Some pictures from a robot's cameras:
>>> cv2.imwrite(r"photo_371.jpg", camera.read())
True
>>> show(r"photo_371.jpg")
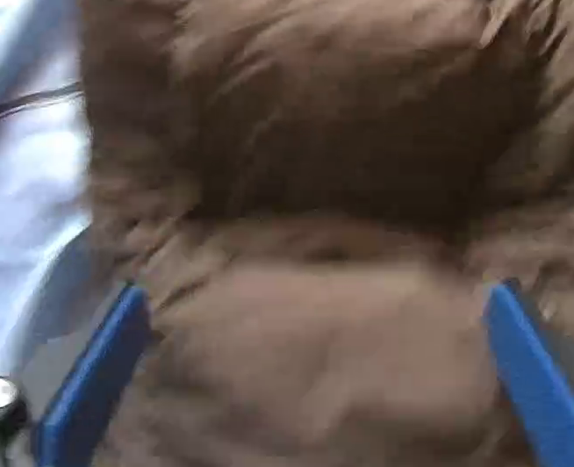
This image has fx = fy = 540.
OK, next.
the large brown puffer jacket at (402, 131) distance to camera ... 6 in
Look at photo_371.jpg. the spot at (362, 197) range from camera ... 6 in
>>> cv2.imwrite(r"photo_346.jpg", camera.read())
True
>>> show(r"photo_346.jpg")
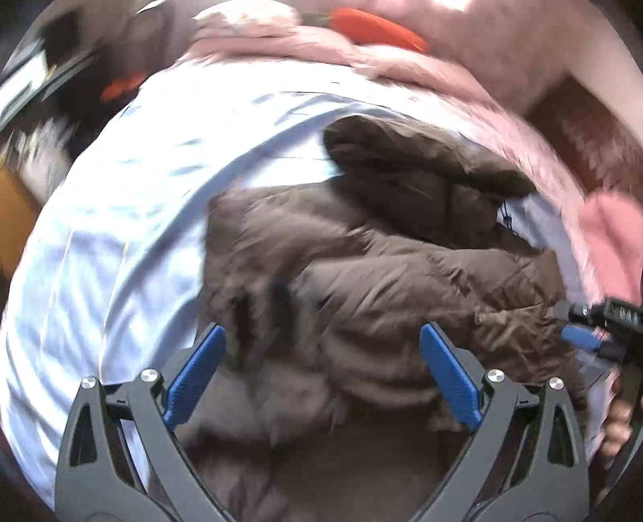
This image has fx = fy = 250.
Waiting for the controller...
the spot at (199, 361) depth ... 3 in
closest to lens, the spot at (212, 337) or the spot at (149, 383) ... The spot at (149, 383)
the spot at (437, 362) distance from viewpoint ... 4 in
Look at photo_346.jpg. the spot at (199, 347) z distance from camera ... 3 in
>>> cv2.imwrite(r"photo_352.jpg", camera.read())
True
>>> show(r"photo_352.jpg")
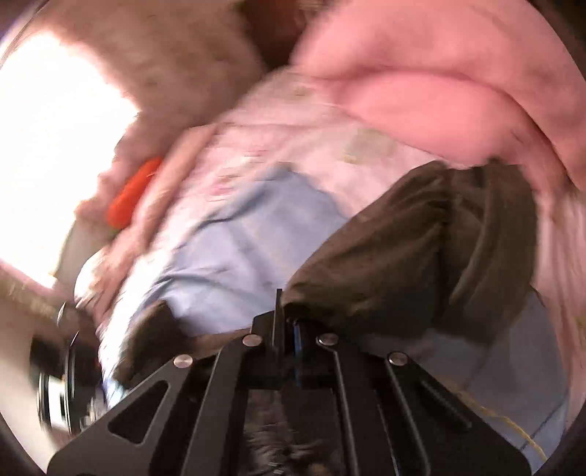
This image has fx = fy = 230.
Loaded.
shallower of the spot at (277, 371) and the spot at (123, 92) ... The spot at (277, 371)
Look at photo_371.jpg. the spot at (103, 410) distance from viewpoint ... 4 in
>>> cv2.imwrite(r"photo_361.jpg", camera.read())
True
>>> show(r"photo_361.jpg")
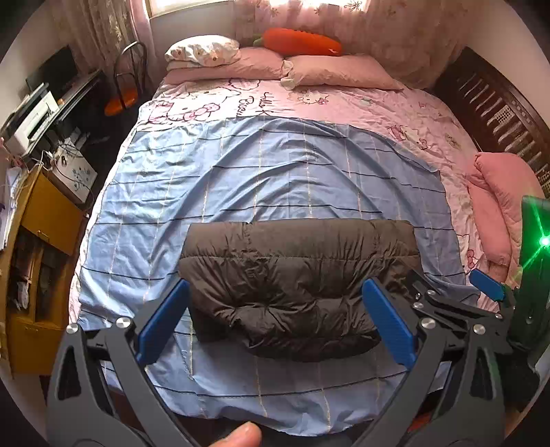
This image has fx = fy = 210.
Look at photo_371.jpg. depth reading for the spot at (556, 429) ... 3 in
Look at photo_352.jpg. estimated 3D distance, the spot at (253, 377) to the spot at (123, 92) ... 57 in
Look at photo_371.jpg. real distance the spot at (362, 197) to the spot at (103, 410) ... 4 in
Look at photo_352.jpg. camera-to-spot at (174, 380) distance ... 2 in
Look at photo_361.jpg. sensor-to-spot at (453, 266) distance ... 21 in
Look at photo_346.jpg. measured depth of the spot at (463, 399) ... 3 in
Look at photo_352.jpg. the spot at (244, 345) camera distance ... 3 in
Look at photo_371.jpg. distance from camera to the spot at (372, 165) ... 6 in
